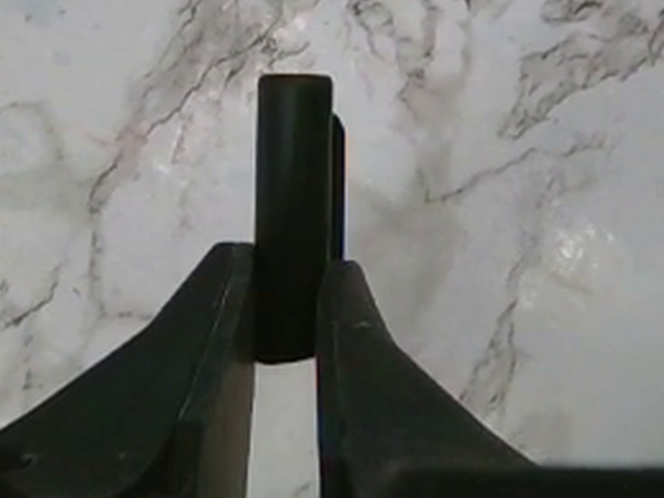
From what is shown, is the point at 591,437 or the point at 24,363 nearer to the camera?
the point at 24,363

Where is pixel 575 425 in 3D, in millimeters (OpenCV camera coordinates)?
(72, 52, 302)

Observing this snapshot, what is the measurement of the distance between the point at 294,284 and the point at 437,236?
0.161m

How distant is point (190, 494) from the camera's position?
88 millimetres

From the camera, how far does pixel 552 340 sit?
30.4cm

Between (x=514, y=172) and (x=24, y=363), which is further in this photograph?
(x=514, y=172)

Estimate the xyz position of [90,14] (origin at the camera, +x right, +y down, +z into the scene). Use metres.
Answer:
(-0.072, -0.070, 0.294)

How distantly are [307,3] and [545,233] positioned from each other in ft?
0.333

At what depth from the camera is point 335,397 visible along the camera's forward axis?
0.310ft

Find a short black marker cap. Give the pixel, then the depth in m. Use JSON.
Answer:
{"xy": [294, 205], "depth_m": 0.144}

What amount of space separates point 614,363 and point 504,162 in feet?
0.226

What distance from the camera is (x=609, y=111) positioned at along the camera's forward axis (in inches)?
12.40

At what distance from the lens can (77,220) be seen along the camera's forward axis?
11.27 inches

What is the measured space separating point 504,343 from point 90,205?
0.128m

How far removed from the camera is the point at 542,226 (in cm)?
30.7

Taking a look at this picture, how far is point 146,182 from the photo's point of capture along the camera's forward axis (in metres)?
0.290

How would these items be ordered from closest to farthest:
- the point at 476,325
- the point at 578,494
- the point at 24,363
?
the point at 578,494 → the point at 24,363 → the point at 476,325

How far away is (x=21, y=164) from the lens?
0.937 feet
